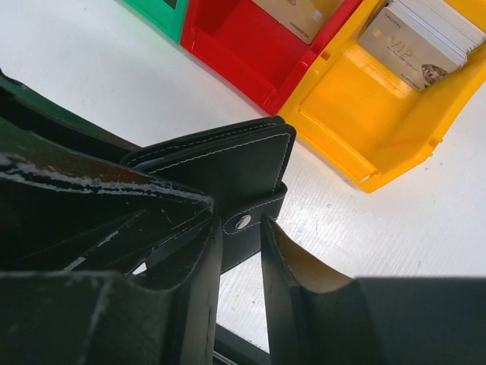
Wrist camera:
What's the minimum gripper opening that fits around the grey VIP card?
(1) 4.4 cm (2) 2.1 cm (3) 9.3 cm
(1)
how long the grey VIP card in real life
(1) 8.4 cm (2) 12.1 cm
(1)
